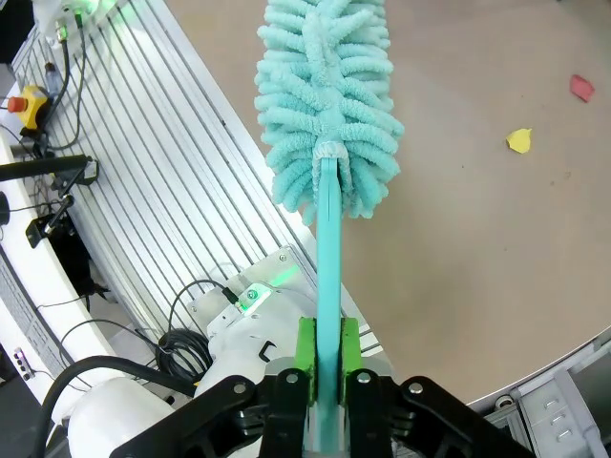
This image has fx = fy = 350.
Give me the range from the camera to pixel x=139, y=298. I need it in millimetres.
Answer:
about 654 millimetres
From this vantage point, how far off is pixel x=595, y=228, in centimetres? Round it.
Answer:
about 30 centimetres
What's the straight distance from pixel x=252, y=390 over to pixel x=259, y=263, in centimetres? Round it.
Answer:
about 46 centimetres
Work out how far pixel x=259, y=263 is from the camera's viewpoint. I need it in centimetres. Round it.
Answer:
about 56 centimetres
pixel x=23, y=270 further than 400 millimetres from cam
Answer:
yes
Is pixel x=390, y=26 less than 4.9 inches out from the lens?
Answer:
no
